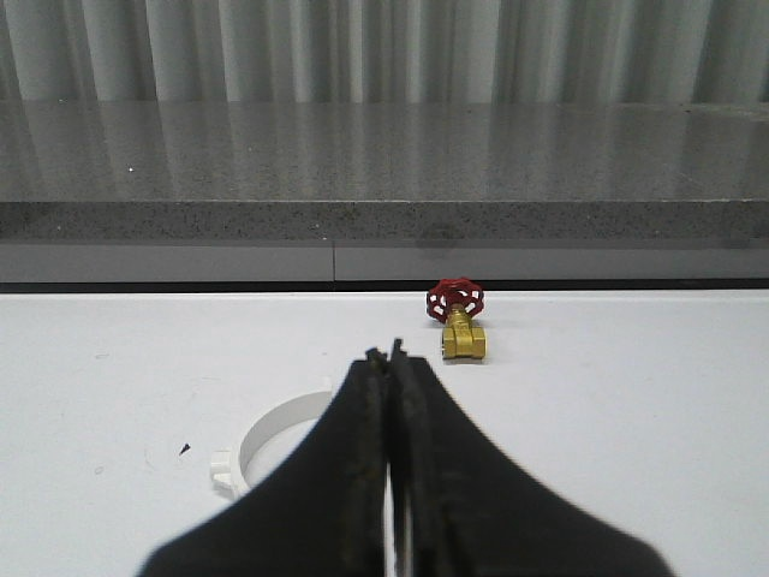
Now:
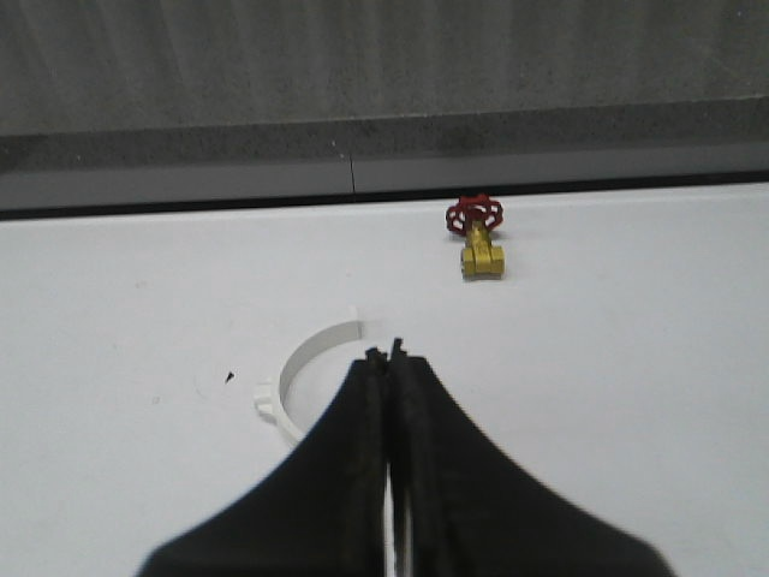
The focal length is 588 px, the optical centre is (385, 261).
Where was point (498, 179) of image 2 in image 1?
[479, 274]
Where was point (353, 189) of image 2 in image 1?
[334, 277]
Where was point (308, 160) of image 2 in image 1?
[290, 242]
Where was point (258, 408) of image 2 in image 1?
[214, 478]
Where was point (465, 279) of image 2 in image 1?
[445, 361]
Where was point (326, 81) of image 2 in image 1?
[314, 173]
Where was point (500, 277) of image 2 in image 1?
[481, 360]
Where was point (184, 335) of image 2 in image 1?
[140, 405]
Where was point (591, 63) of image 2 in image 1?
[566, 170]
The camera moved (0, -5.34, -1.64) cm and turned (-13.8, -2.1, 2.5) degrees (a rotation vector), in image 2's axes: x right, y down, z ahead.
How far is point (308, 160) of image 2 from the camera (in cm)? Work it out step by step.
Same point in image 1: (290, 242)
Lens distortion: small
Corrected for the turn = (290, 242) rotated by (13.8, 2.1, -2.5) degrees = (305, 101)
Parallax in y = 101 − 160 = -59 px
Pixels from centre = 101 − 261 = -160 px
Depth = (focal length × move down − pixels from centre × move ahead) / parallax = (588 × (-5.34) − (-160) × (-1.64)) / (-59) = (-3139.92 − 262.4) / (-59) = -3402.32 / (-59) = 57.7 cm
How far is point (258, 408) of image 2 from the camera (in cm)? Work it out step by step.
Same point in image 1: (214, 478)
Lens distortion: small
Corrected for the turn = (214, 478) rotated by (13.8, 2.1, -2.5) degrees = (252, 332)
Parallax in y = 332 − 408 = -76 px
Pixels from centre = 332 − 261 = 71 px
Depth = (focal length × move down − pixels from centre × move ahead) / parallax = (588 × (-5.34) − 71 × (-1.64)) / (-76) = (-3139.92 − (-116.44)) / (-76) = -3023.48 / (-76) = 39.8 cm
